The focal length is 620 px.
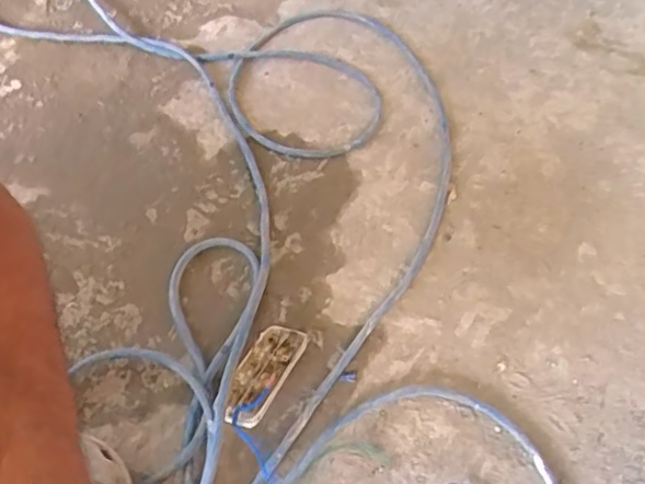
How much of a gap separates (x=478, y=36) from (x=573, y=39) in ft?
0.425

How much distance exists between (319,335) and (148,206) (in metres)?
0.239

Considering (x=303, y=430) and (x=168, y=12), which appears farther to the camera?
(x=168, y=12)

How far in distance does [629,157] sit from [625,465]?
0.364 metres

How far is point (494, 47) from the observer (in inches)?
32.87

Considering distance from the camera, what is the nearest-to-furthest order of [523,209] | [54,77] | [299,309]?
[299,309], [523,209], [54,77]

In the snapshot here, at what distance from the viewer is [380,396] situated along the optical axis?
54.8 centimetres

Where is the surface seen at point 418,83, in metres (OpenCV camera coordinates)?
(0.122, -0.201, 0.784)

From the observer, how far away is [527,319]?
0.611 m

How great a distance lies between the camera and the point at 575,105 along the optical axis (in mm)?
776

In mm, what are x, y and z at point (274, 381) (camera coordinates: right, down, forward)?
(-41, 120, 532)

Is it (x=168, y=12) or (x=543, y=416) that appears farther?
(x=168, y=12)

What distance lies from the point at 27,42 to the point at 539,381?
741 mm

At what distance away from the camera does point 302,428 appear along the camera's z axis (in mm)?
542

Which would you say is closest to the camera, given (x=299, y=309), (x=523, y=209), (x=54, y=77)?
(x=299, y=309)

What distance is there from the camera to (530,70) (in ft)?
2.645

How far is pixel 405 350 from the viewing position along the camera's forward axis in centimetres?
59.0

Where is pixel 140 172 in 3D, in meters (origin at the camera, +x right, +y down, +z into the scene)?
(-0.205, -0.078, 0.699)

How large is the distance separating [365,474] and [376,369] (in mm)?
97

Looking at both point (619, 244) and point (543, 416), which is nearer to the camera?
point (543, 416)

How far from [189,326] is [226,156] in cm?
22.3

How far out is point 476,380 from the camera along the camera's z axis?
1.884 ft

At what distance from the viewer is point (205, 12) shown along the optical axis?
862 millimetres
